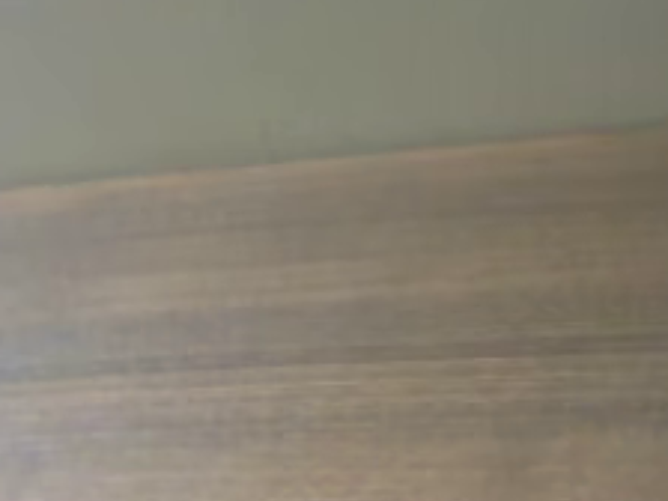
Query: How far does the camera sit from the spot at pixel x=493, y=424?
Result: Roughly 38.9 centimeters.
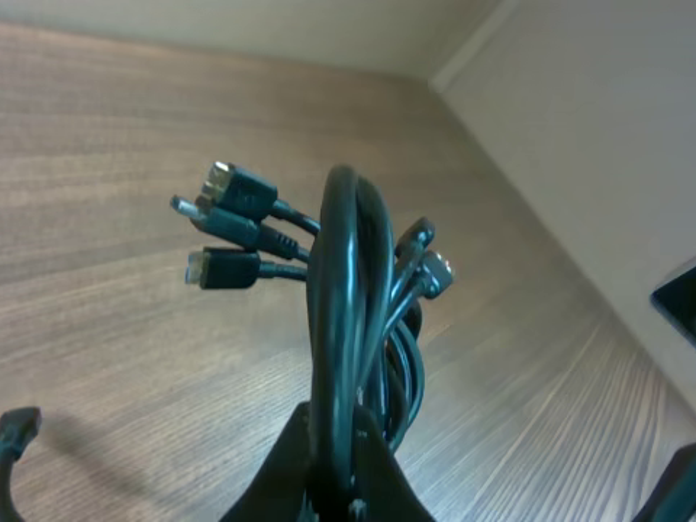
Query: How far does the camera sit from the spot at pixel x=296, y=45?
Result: Roughly 59.4 centimeters.
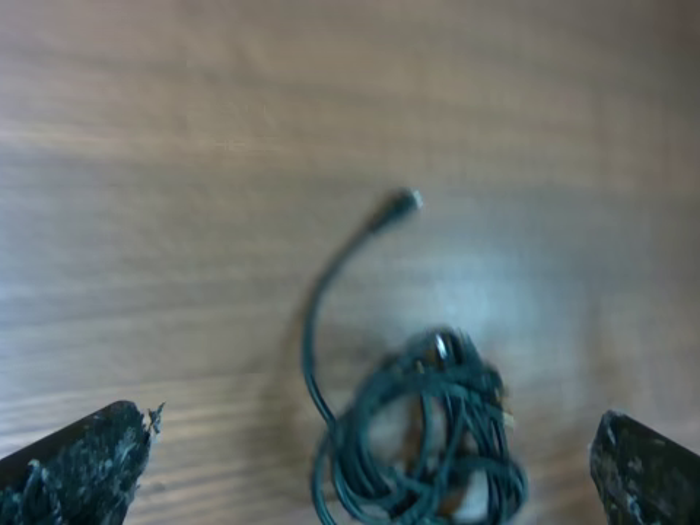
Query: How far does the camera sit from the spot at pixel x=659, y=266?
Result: Roughly 44.4 centimeters.
